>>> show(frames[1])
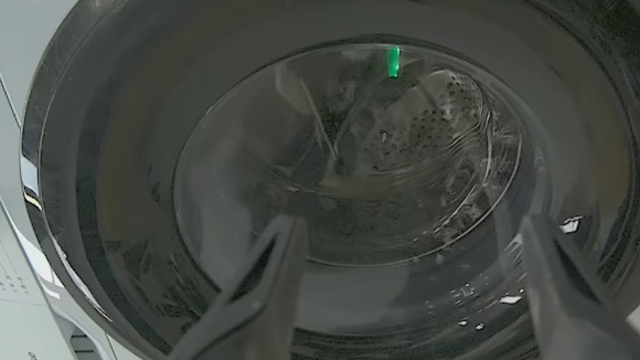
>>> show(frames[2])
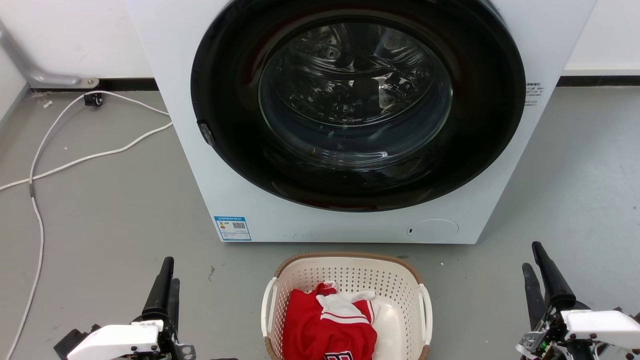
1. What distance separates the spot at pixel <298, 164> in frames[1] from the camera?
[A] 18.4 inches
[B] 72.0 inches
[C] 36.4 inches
[A] 18.4 inches
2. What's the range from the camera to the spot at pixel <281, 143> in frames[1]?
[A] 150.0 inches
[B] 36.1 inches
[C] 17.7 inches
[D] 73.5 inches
[C] 17.7 inches
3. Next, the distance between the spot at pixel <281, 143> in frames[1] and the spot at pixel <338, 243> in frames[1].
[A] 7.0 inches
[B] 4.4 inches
[B] 4.4 inches
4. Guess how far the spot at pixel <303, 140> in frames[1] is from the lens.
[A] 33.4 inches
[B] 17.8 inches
[B] 17.8 inches
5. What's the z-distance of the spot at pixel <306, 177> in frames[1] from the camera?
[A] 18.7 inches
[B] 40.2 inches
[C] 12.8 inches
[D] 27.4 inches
[A] 18.7 inches
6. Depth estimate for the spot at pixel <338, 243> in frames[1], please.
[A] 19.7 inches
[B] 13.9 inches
[A] 19.7 inches
